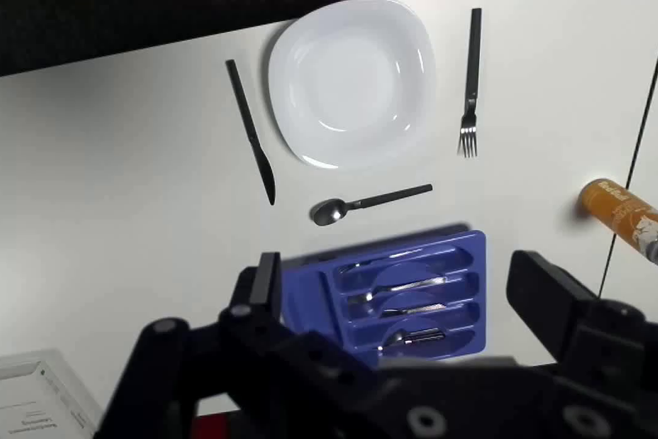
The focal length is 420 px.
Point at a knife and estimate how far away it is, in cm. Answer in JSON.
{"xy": [251, 130], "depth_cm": 59.6}
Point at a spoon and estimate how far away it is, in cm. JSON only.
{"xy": [395, 196], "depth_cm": 65.5}
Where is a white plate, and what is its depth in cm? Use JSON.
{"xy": [288, 72], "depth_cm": 54.3}
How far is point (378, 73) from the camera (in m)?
0.559
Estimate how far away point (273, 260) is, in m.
0.147
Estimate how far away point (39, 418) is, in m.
0.873
